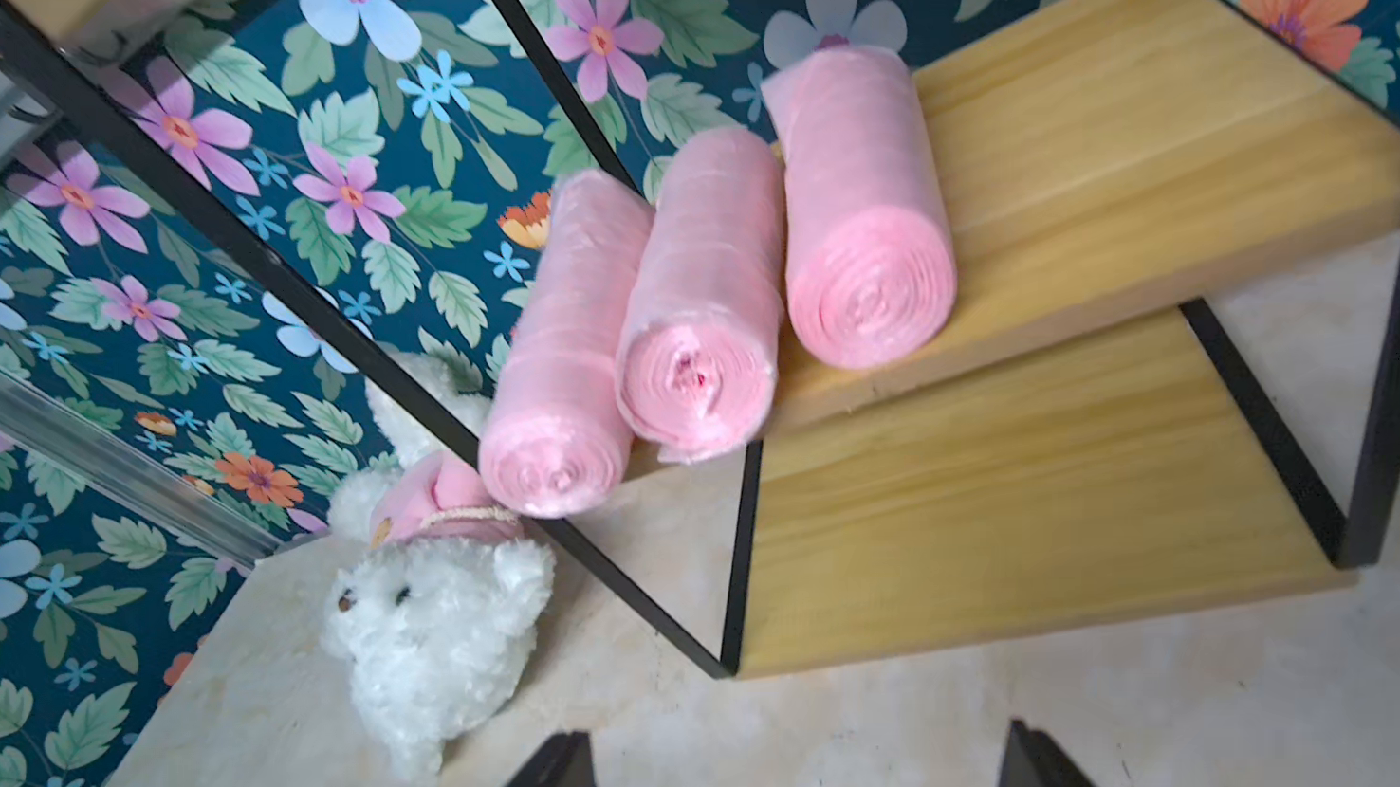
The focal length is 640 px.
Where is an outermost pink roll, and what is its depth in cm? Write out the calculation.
Location: (872, 265)
Edge pixels: (788, 214), (941, 196)
Size in pixels = √((941 - 788)² + (214 - 196)²) = 154 px
True size ≈ 4.3 cm
Distance from the camera = focal length × true size / size in pixels = 640 × 4.3 / 154 = 17.9 cm
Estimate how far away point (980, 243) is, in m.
0.210
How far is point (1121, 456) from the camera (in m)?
0.322
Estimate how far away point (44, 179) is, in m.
0.484
